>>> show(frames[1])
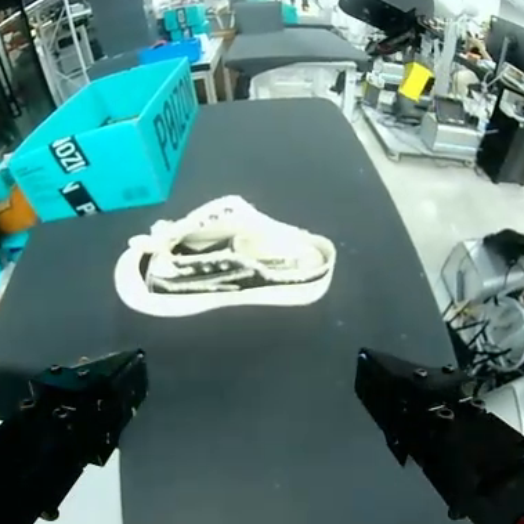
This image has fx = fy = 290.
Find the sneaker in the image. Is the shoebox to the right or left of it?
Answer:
left
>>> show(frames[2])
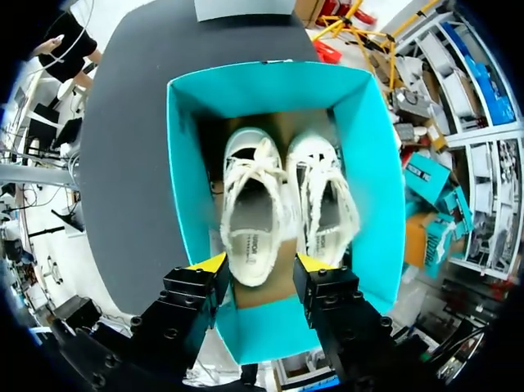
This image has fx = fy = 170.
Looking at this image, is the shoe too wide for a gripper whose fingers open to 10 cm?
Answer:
no
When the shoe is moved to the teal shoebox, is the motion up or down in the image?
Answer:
down
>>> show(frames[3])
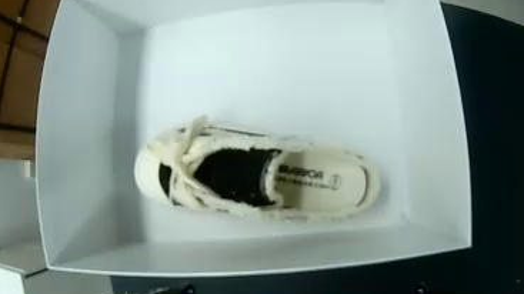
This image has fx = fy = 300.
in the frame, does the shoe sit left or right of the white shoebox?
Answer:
left
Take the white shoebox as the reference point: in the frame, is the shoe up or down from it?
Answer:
down
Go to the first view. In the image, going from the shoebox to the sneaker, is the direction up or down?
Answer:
down
